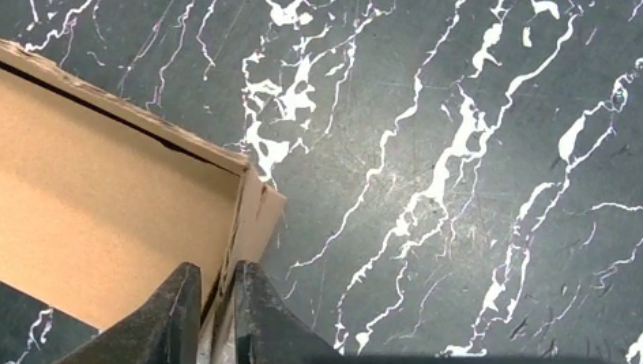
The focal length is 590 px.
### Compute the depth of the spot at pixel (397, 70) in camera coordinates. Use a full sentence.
Measured from the camera, the spot at pixel (397, 70) is 0.361m away.

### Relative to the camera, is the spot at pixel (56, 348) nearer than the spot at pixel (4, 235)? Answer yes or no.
No.

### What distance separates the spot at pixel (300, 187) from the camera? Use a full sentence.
The distance from the camera to the spot at pixel (300, 187) is 0.355m.

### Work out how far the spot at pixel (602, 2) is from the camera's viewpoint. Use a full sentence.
The estimated depth of the spot at pixel (602, 2) from the camera is 0.368m.

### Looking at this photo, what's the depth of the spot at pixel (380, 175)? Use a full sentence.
The distance between the camera and the spot at pixel (380, 175) comes out to 0.358m.

